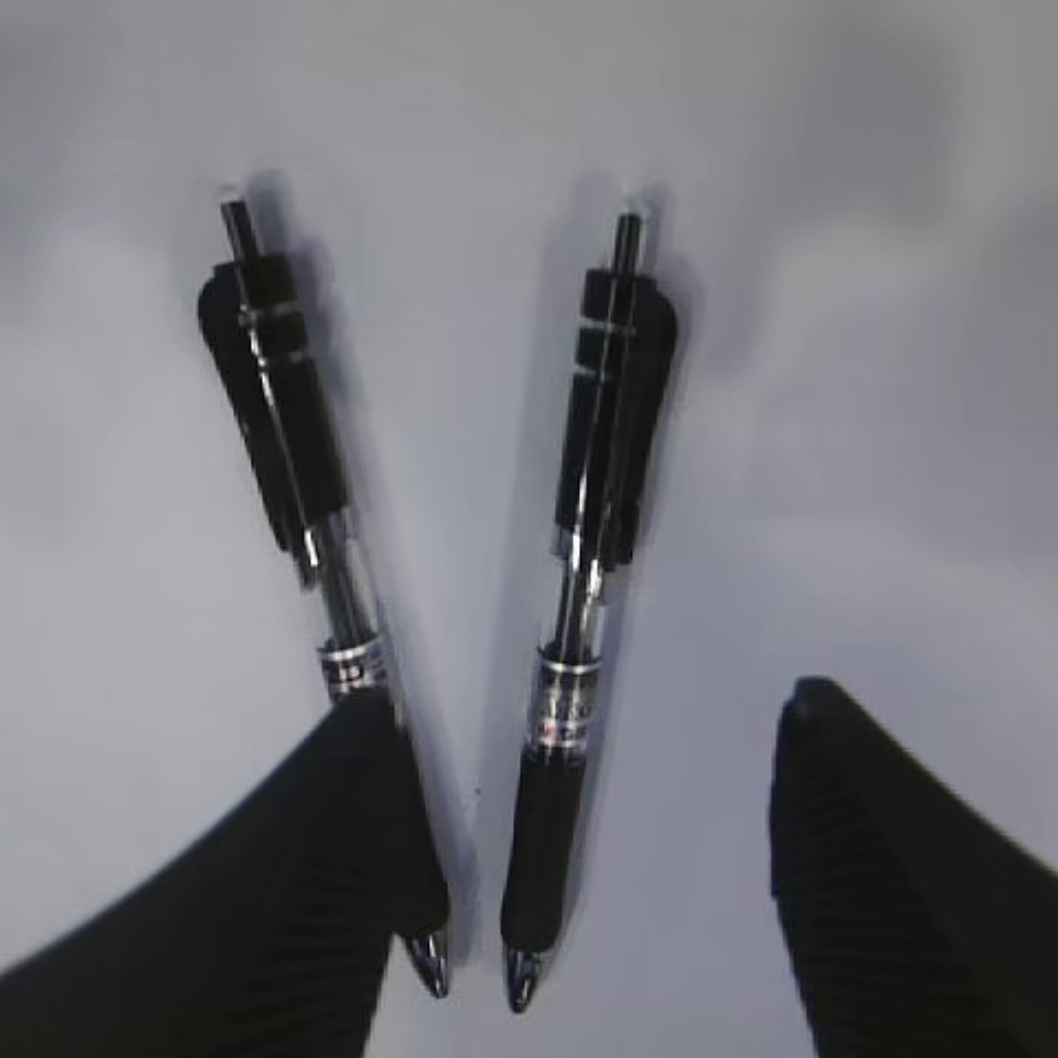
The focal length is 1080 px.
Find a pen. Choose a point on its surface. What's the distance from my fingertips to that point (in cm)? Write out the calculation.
Where the fingertips would meet: at (580, 714), depth ≈ 12.1 cm
Pen: at (627, 336), depth ≈ 17.2 cm
Ahead = object depth − fingertip depth = 17.2 − 12.1 = 5.1 cm
Right of the fingertips ≈ 0.7 cm
Down from the fingertips ≈ -5.0 cm
Straight-line distance = √(ahead² + right² + down²) = √(5.1² + 0.7² + (-5.0)²) = 7.2 cm
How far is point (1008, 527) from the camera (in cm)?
18.7
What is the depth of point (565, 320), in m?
0.180
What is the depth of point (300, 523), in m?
0.181
